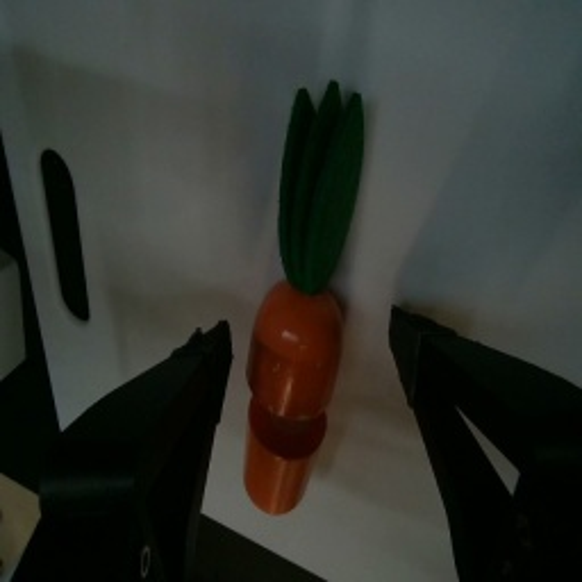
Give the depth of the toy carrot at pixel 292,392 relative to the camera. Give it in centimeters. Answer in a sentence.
That's 11.5 cm.
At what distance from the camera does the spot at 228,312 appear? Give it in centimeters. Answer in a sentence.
The camera is 14.5 cm from the spot at 228,312.
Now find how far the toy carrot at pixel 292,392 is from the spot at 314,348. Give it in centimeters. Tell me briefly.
Close to 1.3 cm.
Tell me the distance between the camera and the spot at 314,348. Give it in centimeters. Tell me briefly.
Maybe 11.3 cm.
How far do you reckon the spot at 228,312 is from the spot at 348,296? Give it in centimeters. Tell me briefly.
Estimated: 5.0 cm.
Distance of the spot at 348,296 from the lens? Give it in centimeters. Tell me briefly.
12.6 cm from the camera.
